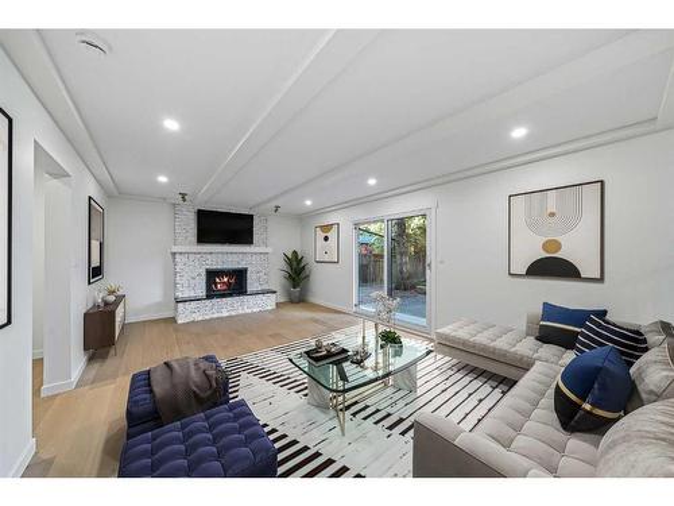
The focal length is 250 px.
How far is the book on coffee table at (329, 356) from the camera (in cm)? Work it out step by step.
Edge pixels: (303, 352), (349, 351)
Actual size: about 40.9 cm
Size in pixels = sqrt((349 - 303)^2 + (352 - 351)^2) = 46 px
Distance = focal length * actual size / size in pixels = 250 * 40.9 / 46 = 222.3 cm
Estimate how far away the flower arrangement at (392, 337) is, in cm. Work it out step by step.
Edge pixels: (379, 336), (401, 337)
Actual size: about 21.6 cm
Size in pixels = sqrt((401 - 379)^2 + (337 - 336)^2) = 22 px
Distance = focal length * actual size / size in pixels = 250 * 21.6 / 22 = 245.5 cm
